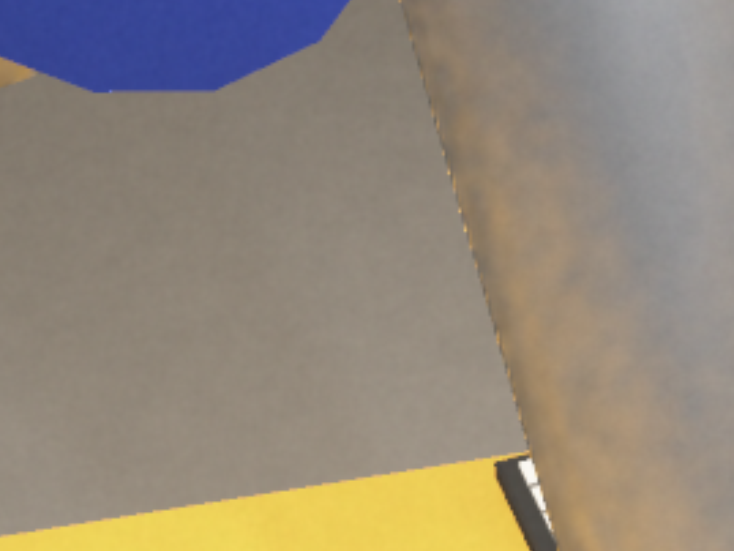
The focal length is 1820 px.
Where along the depth axis is the surface at (533,388), counting from the camera? (Unit: m) A rough figure will do. Digits only.
0.4

Does the camera see the surface at (435,1) at a greater distance than the surface at (418,421)?
no

depth of the surface at (263,23)
(Unit: m) A rough figure will do. Digits only.
0.3

how far away is the surface at (386,366) from the camera in this shot
(Unit: m) A rough figure will do. Digits only.
2.0

Could you estimate how far the surface at (50,230) is from the camera? (Unit: m) A rough figure will do. Digits only.
2.3

I want to know how far the surface at (23,304) is from the camera. (Unit: m) A rough figure will do. Digits only.
2.1

How far is the surface at (263,23) located from the surface at (23,304)? (Unit: m) A rough figure will do. Digits only.
1.9

